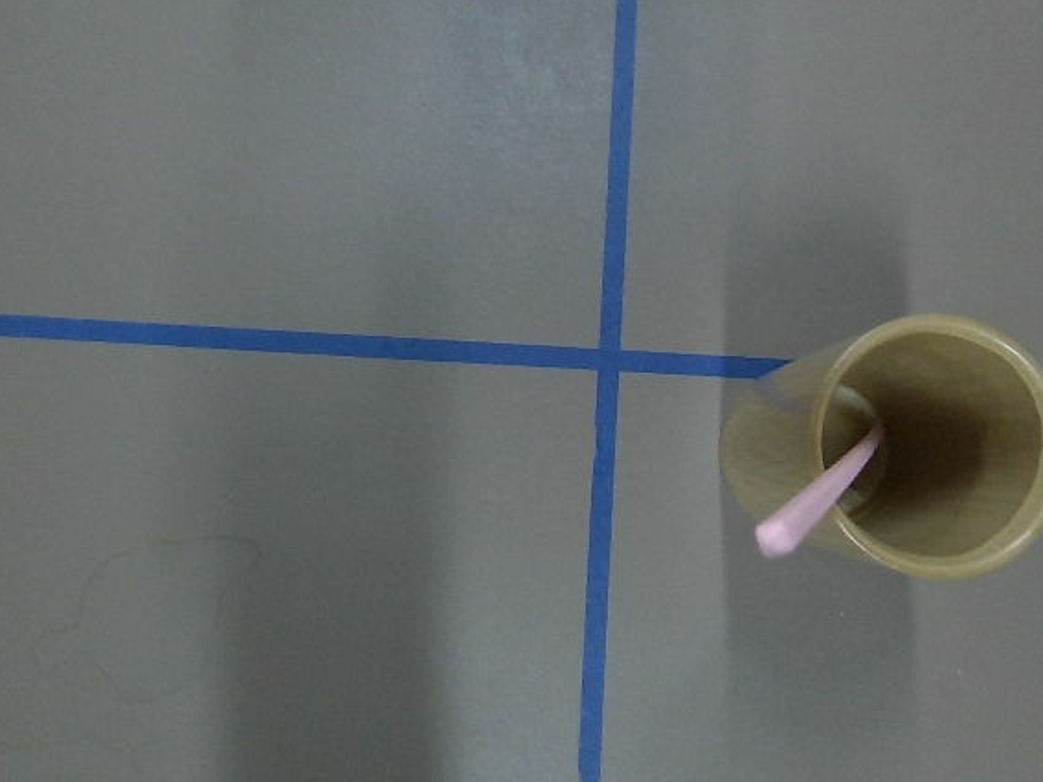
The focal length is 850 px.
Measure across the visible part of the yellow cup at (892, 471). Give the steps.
Actual size ~ 7.8 cm
Opposite edges: (886, 566), (902, 319)
Apparent size = sqrt((902 - 886)**2 + (566 - 319)**2) = 248 px
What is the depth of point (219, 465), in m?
0.38
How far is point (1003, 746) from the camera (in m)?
0.38
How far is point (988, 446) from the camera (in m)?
0.30
